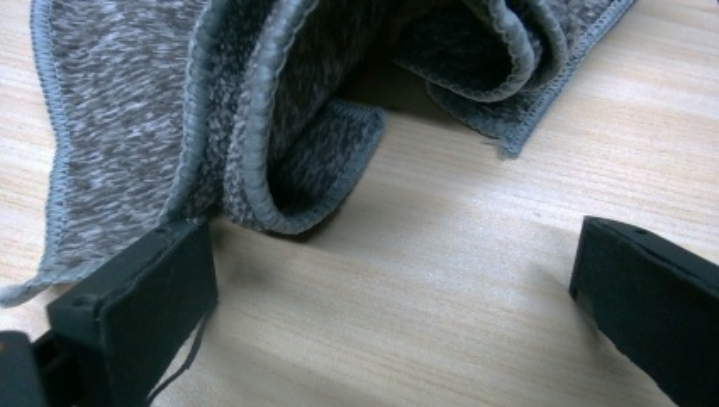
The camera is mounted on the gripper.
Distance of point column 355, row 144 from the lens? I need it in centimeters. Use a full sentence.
Point column 355, row 144 lies at roughly 11.5 centimeters from the camera.
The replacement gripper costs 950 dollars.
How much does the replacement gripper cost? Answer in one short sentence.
The replacement gripper costs 950 dollars.
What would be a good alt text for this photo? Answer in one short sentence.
A crumpled grey cloth lies on a pale wooden surface between two dark gripper fingers.
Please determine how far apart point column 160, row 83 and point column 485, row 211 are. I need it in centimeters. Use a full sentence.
Taking depth into account, point column 160, row 83 and point column 485, row 211 are 10.3 centimeters apart.
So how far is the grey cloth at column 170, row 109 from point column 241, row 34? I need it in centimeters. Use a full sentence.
Measured point to point, the grey cloth at column 170, row 109 and point column 241, row 34 are 4.5 centimeters apart.
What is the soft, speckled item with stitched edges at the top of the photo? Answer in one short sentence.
It is a grey cloth.
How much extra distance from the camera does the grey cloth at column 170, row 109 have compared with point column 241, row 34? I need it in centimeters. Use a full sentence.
Subtracting the depth of point column 241, row 34 from that of the grey cloth at column 170, row 109 gives 3.2 centimeters.
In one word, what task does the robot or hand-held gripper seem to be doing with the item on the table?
Folding
